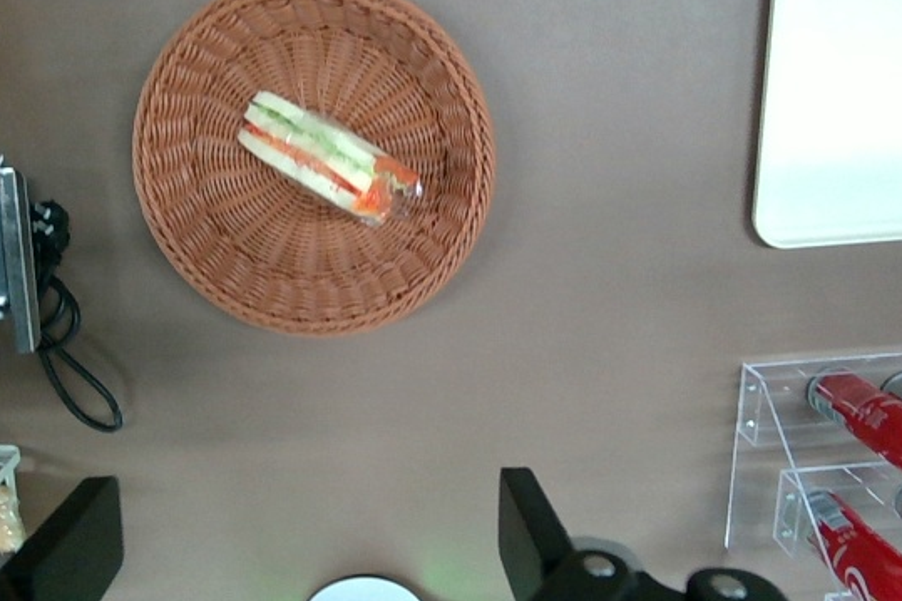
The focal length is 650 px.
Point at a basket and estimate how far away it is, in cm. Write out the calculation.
Pixel: (332, 42)
Edges: (133, 154), (494, 154)
Apparent size = 494 - 133 = 361 px
True size ≈ 29.3 cm
Distance from the camera = focal length · true size / apparent size = 650 · 29.3 / 361 = 52.8 cm
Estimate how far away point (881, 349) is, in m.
0.65
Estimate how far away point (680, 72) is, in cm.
56.9
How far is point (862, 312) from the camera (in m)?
0.64
